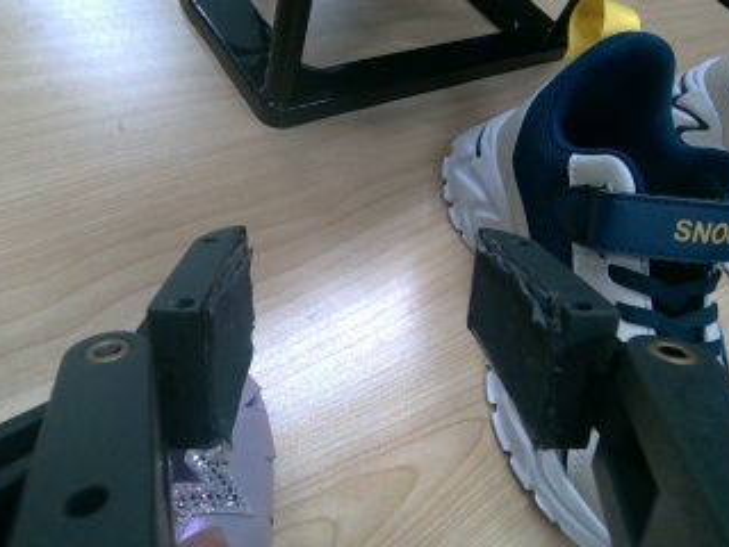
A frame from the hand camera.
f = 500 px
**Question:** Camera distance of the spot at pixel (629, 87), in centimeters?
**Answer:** 21.6

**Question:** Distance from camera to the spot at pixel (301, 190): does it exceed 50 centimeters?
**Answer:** No

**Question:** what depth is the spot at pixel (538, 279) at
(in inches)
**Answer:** 3.4

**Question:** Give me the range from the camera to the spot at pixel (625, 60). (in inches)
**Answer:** 8.2

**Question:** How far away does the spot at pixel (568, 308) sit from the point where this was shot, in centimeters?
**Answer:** 7.7

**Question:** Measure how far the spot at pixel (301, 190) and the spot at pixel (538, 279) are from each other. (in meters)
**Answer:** 0.182

